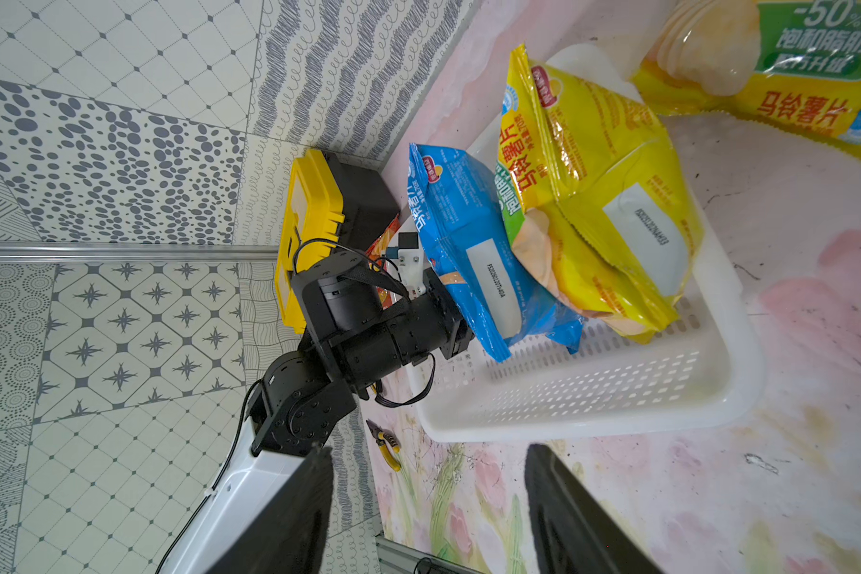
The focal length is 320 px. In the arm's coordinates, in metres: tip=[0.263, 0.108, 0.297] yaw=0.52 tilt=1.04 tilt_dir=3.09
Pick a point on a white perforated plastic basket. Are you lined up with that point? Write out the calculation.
White perforated plastic basket: pixel (686, 381)
Where the gripper would land if lowered vertically: (696, 363)
Error right in the picture ≈ -0.002 m
Error up in the picture ≈ -0.009 m
Picture right, in the arm's axes = (cos(yaw), sin(yaw)) = (cos(0.52), sin(0.52)) = (0.868, 0.497)
Picture up, in the arm's axes = (-sin(yaw), cos(yaw)) = (-0.497, 0.868)
Move = error right * picture right + error up * picture up = -0.002 * (0.868, 0.497) + (-0.009) * (-0.497, 0.868) = (0.003, -0.009) m
New position = tip + move = (0.263, 0.108) + (0.003, -0.009) = (0.266, 0.099) m
Length of the move = sqrt(0.003^2 + (-0.009)^2) = 0.009 m
Lined up (within 0.02 m)? 0.009 < 0.02, so yes
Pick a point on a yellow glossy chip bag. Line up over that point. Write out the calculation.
Yellow glossy chip bag: pixel (597, 206)
Where the gripper would land if lowered vertically: (696, 363)
Error right in the picture ≈ -0.015 m
Error up in the picture ≈ 0.093 m
Picture right, in the arm's axes = (cos(yaw), sin(yaw)) = (cos(0.52), sin(0.52)) = (0.868, 0.497)
Picture up, in the arm's axes = (-sin(yaw), cos(yaw)) = (-0.497, 0.868)
Move = error right * picture right + error up * picture up = -0.015 * (0.868, 0.497) + 0.093 * (-0.497, 0.868) = (-0.059, 0.073) m
New position = tip + move = (0.263, 0.108) + (-0.059, 0.073) = (0.204, 0.181) m
Length of the move = sqrt((-0.059)^2 + 0.073^2) = 0.094 m
Lined up to begin with (within 0.02 m)? 0.094 >= 0.02, so no
